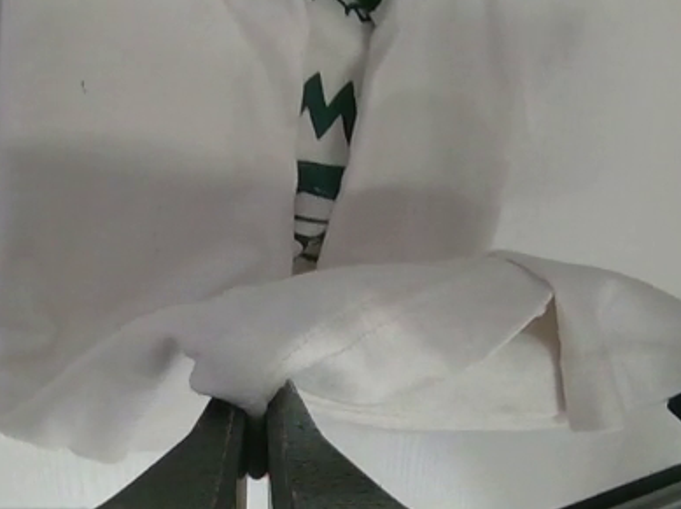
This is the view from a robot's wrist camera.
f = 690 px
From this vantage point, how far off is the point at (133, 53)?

24.9 centimetres from the camera.

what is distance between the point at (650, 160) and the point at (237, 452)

It comes to 35.6 centimetres.

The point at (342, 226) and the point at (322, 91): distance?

About 5.8 centimetres.

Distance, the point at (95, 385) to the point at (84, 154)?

Close to 8.7 centimetres.

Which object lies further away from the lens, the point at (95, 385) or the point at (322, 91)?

The more distant is the point at (322, 91).

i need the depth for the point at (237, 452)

10.0 centimetres from the camera.

